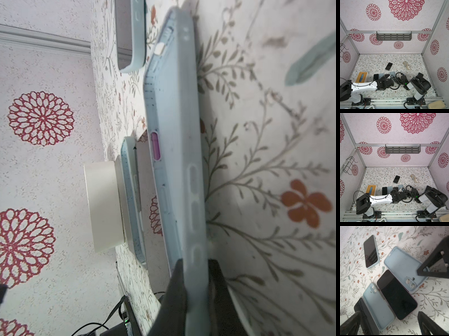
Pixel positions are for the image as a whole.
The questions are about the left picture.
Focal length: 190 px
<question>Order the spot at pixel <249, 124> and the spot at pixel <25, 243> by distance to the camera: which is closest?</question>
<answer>The spot at pixel <249, 124>.</answer>
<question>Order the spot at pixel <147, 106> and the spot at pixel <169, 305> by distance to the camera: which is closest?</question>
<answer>The spot at pixel <169, 305>.</answer>
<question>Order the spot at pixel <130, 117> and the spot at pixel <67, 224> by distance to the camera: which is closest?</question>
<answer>The spot at pixel <130, 117>.</answer>
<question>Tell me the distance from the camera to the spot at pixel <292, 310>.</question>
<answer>0.061 m.</answer>
